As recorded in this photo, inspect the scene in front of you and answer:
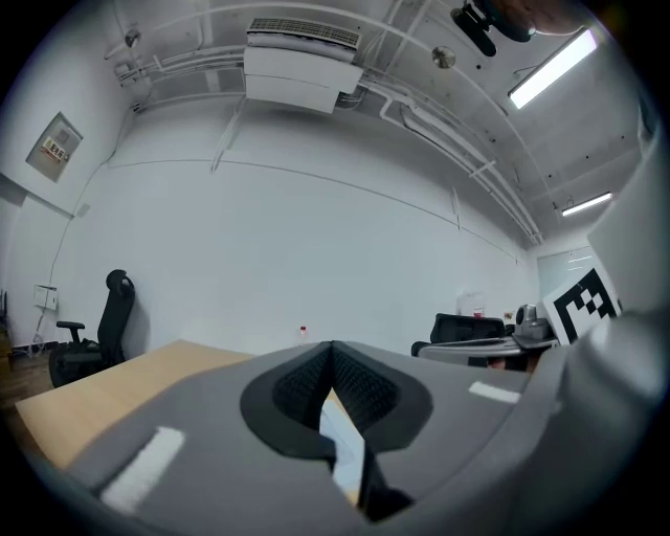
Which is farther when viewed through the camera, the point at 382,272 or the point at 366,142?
the point at 366,142

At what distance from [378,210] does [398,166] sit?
2.453ft

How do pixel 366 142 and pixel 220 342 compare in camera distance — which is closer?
pixel 220 342

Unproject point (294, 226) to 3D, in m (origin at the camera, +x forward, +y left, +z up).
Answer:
(1.074, 0.260, 0.271)

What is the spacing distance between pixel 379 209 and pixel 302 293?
95.5 centimetres

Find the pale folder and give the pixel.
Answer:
[344, 445]

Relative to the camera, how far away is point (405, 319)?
1.200 meters

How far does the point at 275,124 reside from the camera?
1211 mm

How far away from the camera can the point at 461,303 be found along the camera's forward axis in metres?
1.363

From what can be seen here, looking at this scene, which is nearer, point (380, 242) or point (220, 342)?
point (220, 342)

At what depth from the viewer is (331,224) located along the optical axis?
1.153 meters

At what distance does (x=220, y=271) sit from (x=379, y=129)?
232.3 cm

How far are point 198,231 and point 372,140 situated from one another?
6.321 ft

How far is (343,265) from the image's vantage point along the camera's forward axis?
1.127 metres

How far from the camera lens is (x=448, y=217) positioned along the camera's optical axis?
1612mm

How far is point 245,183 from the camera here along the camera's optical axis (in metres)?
1.021

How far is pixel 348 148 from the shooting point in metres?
1.375

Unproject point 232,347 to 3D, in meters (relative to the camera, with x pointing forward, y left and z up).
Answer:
(0.834, 0.622, -0.517)
